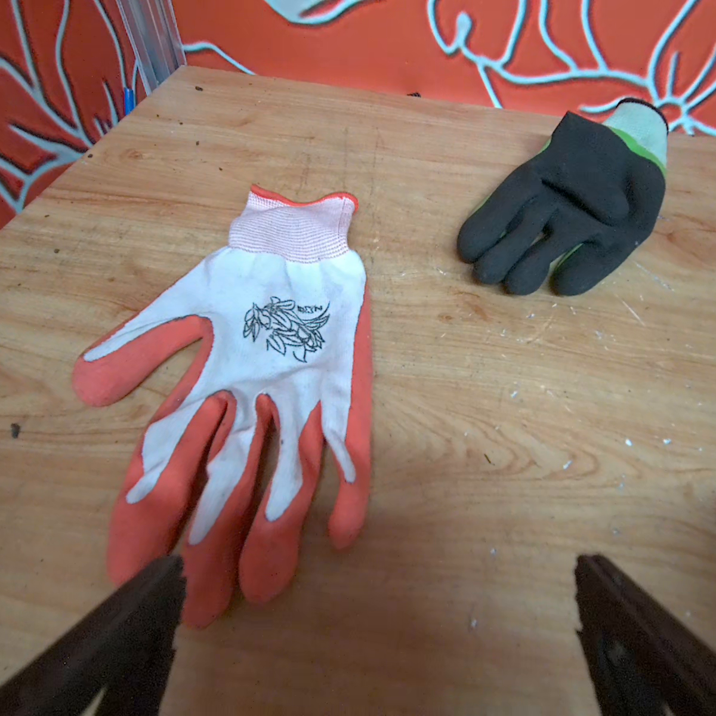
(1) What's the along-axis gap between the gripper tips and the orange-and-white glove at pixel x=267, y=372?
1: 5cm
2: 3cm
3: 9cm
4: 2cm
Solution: 3
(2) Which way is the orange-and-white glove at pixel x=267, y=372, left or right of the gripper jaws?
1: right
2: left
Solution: 2
